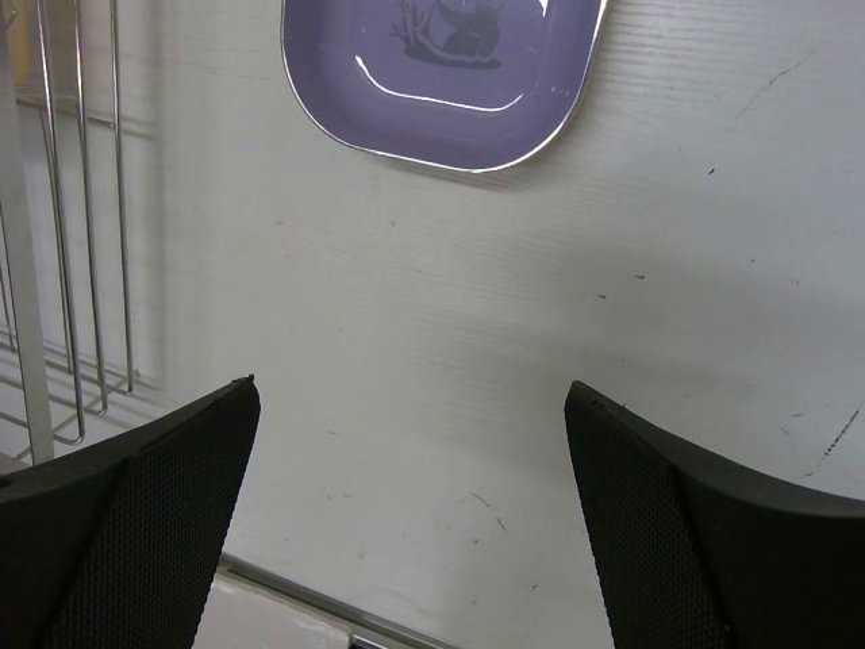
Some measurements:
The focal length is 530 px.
Horizontally in the photo, is the path from the purple plate at [454, 84] to the rack at [58, 377] to the right or to the left? -> left
In the displayed image, does the purple plate at [454, 84] lie down or up relative to the rack at [58, 377]? -> up
Would getting the purple plate at [454, 84] to the rack at [58, 377] involve moving it closer to the camera or farther from the camera? -> farther
